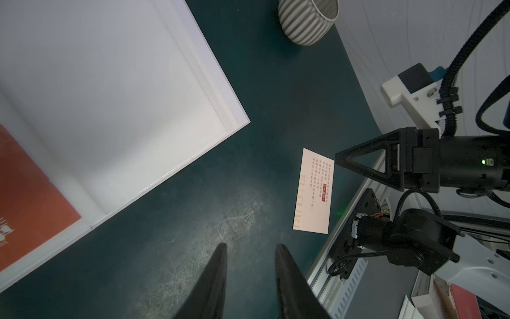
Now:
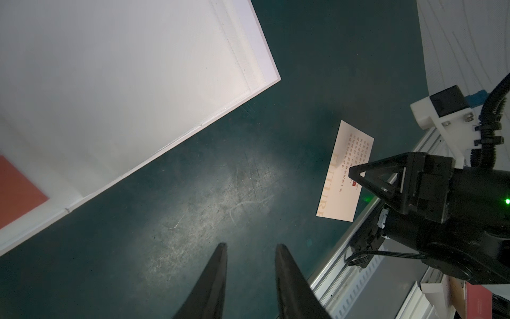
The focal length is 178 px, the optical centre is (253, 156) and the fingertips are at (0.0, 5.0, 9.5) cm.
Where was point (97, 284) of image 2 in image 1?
[108, 293]
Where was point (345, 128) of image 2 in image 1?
[308, 154]
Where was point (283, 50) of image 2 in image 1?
[250, 101]
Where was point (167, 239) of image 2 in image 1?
[166, 252]
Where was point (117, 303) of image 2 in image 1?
[123, 311]
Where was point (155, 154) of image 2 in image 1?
[157, 181]
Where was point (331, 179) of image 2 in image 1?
[301, 196]
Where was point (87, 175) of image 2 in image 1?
[107, 196]
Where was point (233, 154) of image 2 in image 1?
[217, 179]
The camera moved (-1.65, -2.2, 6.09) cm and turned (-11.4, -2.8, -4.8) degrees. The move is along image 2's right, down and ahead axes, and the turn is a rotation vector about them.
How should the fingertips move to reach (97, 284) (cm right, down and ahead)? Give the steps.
Match in image 1: (108, 293)
Lens distortion: small
With the camera's turn undone = (108, 293) rotated by (11.4, 2.8, 4.8) degrees = (129, 230)
Shift in y = 230 - 284 = -54 px
Pixels from centre = 230 - 156 = 74 px
Depth = (focal length * move down - pixels from centre * move ahead) / shift = (178 * (-2.2) - 74 * 6.09) / (-54) = (-391.6 - 450.66) / (-54) = -842.26 / (-54) = 15.6 cm
Right of the camera: about -13.7 cm
Down from the camera: about 10.6 cm
Offset = (right, down, depth) - fingertips = (-13.7, 10.6, 15.6) - (0.0, 5.0, 9.5) = (-13.7, 5.6, 6.1) cm
Is that point where the fingertips would close? no
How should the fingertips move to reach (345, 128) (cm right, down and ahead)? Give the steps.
Match in image 1: (308, 154)
Lens distortion: small
With the camera's turn undone = (308, 154) rotated by (11.4, 2.8, 4.8) degrees = (320, 123)
Shift in x = 320 - 345 = -25 px
Pixels from centre = 320 - 253 = 67 px
Depth = (focal length * move right - pixels from centre * move ahead) / shift = (178 * (-1.65) - 67 * 6.09) / (-25) = (-293.7 - 408.03) / (-25) = -701.73 / (-25) = 28.1 cm
Right of the camera: about 14.5 cm
Down from the camera: about -4.1 cm
Offset = (right, down, depth) - fingertips = (14.5, -4.1, 28.1) - (0.0, 5.0, 9.5) = (14.5, -9.1, 18.6) cm
Is that point where the fingertips would close? no
